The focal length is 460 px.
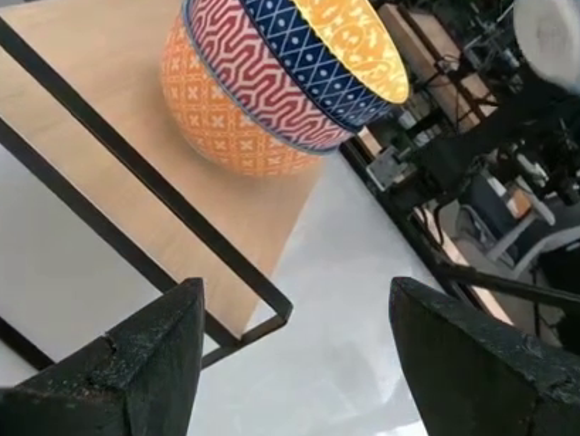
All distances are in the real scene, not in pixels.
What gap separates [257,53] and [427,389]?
160mm

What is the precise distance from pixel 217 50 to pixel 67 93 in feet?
0.232

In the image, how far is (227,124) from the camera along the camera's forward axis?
22.8cm

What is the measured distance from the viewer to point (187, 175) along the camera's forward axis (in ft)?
0.808

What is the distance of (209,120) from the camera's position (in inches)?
9.04

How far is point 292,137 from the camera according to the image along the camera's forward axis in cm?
23.3

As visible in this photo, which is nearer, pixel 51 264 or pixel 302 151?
pixel 302 151

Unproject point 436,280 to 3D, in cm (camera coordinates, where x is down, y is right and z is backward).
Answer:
(11.2, 25.9, -84.2)

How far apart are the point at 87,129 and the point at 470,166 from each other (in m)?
0.682

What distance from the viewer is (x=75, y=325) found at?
30.7cm

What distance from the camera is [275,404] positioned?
0.411 m

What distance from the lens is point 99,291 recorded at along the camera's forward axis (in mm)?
333

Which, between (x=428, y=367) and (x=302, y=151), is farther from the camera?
(x=302, y=151)

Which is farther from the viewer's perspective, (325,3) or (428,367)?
(325,3)

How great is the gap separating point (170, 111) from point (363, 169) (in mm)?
600

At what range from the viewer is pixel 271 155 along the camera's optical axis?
0.795 feet

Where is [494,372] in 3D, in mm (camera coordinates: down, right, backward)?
(23, 30, -70)

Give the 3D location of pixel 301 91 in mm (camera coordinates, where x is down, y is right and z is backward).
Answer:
(-57, 5, -210)

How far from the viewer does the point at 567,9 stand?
0.378 metres

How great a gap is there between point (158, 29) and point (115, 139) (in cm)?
13.9

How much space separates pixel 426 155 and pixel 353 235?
22.3 centimetres

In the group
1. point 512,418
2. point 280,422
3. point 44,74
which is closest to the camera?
point 512,418

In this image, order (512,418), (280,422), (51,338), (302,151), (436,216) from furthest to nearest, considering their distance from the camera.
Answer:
(436,216) → (280,422) → (51,338) → (302,151) → (512,418)
